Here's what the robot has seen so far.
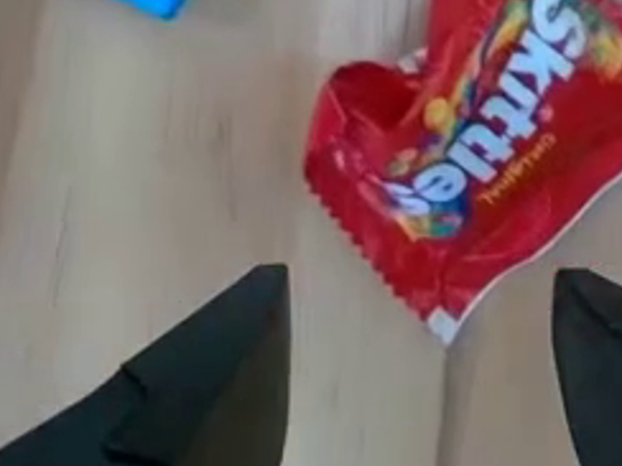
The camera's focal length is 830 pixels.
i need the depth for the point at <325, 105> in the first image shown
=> 15.6 centimeters
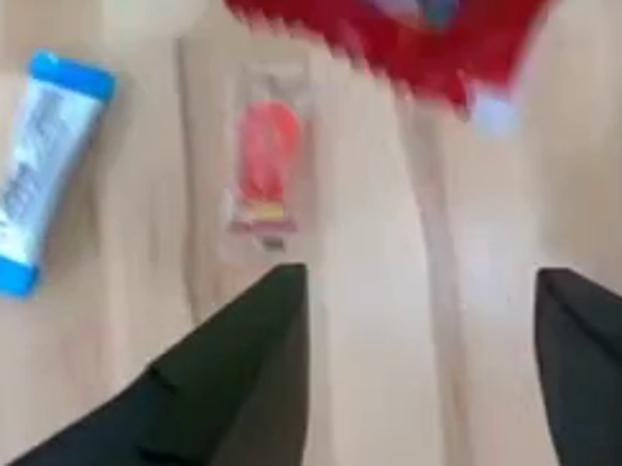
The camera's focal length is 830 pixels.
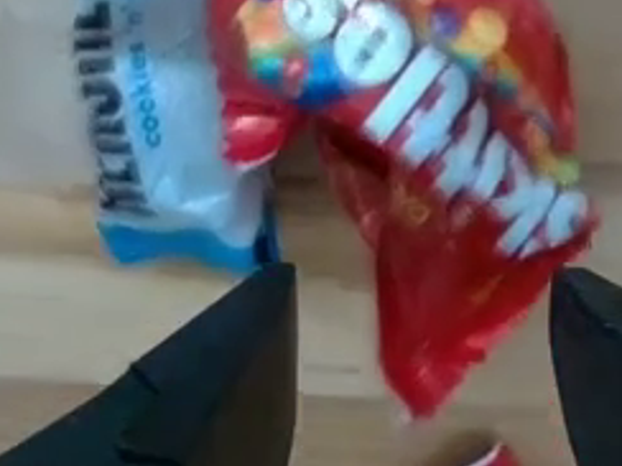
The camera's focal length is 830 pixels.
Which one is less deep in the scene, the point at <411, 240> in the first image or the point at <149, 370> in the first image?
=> the point at <149, 370> in the first image
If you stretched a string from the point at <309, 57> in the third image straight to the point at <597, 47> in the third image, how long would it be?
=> 5.0 centimeters
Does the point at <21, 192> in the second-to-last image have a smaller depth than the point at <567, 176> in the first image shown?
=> no
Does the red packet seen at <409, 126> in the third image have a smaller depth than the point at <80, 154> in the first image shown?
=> yes
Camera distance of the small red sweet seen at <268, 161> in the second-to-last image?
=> 34.8 centimeters
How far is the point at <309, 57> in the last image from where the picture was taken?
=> 10.3 centimeters
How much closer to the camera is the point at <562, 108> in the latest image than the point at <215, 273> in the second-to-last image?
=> 23.2 centimeters
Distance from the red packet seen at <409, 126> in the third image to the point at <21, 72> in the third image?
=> 7.9 centimeters
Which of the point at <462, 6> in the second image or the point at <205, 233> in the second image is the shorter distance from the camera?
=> the point at <462, 6> in the second image
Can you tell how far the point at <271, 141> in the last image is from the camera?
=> 11.6 centimeters
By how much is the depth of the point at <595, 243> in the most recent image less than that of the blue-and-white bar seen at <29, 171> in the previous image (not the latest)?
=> 18.7 centimeters
